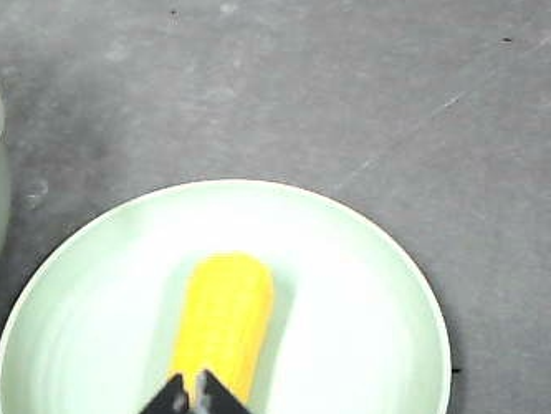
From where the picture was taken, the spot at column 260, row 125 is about 462 millimetres away.
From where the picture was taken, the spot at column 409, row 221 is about 407 millimetres away.
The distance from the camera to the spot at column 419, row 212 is 411 millimetres.
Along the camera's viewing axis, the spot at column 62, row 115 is 475 millimetres out.
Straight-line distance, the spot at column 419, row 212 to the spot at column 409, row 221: 8 millimetres.
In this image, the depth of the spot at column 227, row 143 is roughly 453 millimetres.
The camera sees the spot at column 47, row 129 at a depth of 467 millimetres.
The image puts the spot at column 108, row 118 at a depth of 472 millimetres.
